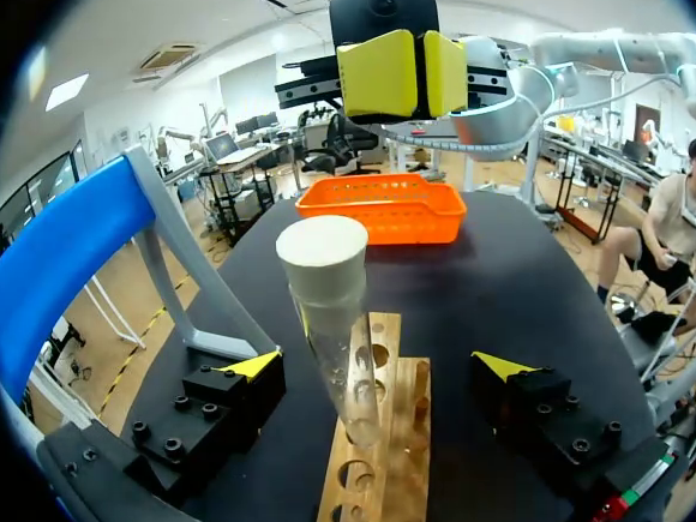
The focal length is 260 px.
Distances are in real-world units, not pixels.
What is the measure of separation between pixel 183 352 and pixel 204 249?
2.323 meters

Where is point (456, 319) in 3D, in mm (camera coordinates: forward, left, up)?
(293, -135, -74)

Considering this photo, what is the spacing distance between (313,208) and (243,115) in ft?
20.158

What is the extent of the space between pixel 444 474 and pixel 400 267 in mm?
300

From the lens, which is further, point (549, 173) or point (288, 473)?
point (549, 173)

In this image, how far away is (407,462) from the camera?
140 mm

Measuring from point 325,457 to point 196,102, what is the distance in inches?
254.14

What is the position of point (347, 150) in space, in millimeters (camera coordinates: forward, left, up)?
(2395, 24, 1107)

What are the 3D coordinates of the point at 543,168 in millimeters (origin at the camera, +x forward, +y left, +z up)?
(3189, -3266, 1610)

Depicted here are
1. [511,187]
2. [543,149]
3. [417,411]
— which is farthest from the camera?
[543,149]

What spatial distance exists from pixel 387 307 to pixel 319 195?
11.97 inches

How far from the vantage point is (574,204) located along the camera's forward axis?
2083mm

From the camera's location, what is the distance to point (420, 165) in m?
2.564

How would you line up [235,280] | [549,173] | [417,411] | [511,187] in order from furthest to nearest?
[549,173] → [511,187] → [235,280] → [417,411]

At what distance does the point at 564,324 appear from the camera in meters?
0.241

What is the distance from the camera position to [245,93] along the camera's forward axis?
4590 millimetres

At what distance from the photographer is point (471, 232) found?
1.473 ft

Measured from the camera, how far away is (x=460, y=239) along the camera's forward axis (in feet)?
1.425

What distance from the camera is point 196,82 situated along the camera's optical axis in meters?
3.943

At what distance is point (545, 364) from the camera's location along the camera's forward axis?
20.8cm

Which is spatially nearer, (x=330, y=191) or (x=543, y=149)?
(x=330, y=191)

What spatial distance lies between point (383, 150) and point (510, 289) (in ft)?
12.301

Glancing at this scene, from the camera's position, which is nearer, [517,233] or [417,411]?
[417,411]
